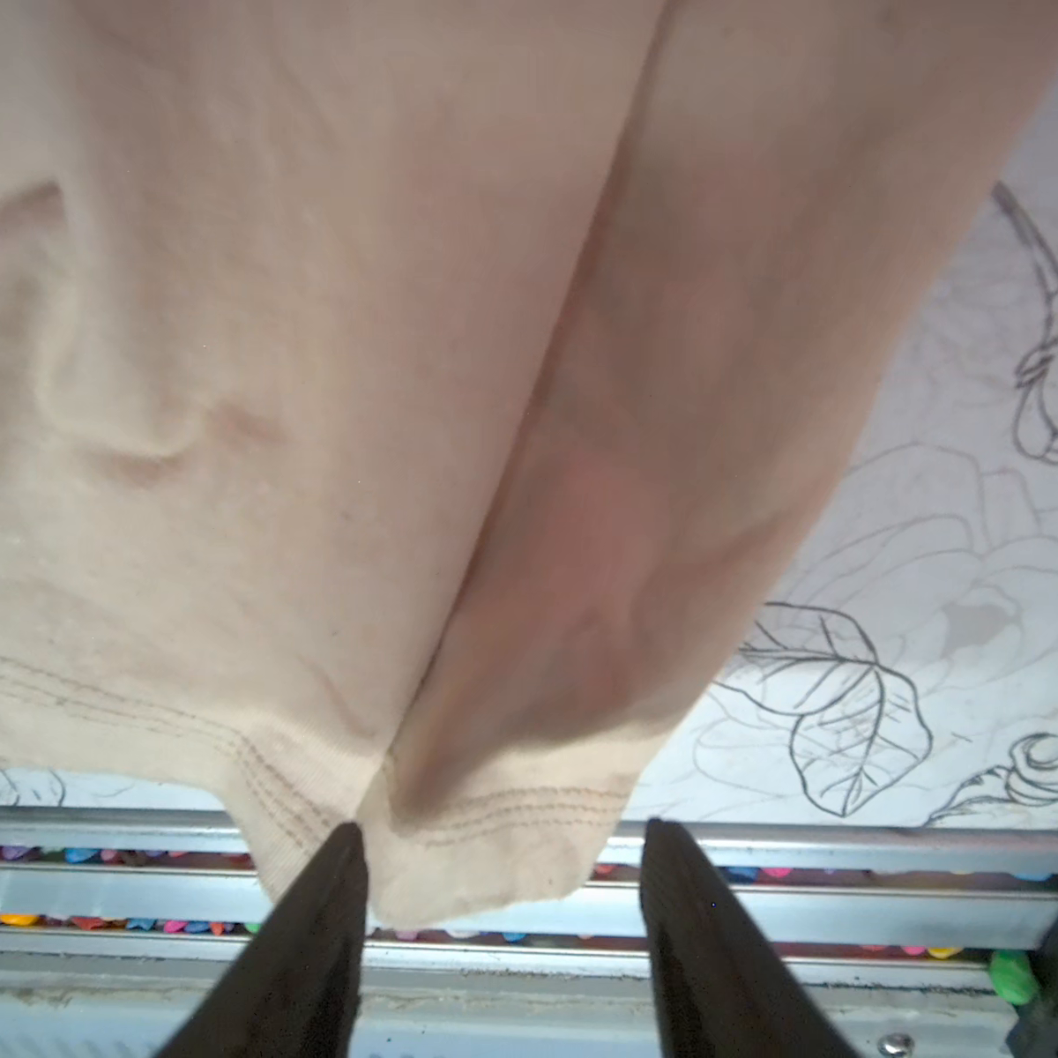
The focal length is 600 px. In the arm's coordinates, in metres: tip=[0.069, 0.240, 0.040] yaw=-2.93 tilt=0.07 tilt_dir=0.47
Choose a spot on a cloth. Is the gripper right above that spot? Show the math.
Cloth: pixel (283, 376)
Where the gripper would land: (524, 759)
Gap right in the picture ≈ -0.037 m
Gap up in the picture ≈ 0.065 m
Picture right, in the arm's axes = (cos(yaw), sin(yaw)) = (cos(-2.93), sin(-2.93)) = (-0.978, -0.210)
Picture up, in the arm's axes = (-sin(yaw), cos(yaw)) = (0.210, -0.978)
Move = gap right × picture right + gap up × picture up = -0.037 × (-0.978, -0.210) + 0.065 × (0.210, -0.978) = (0.050, -0.056) m
Target = tip + move = (0.069, 0.240) + (0.050, -0.056) = (0.119, 0.184) m
Distance to move = √(0.050² + (-0.056)²) = 0.075 m
Lined up (within 0.02 m)? 0.075 ≥ 0.02, so no
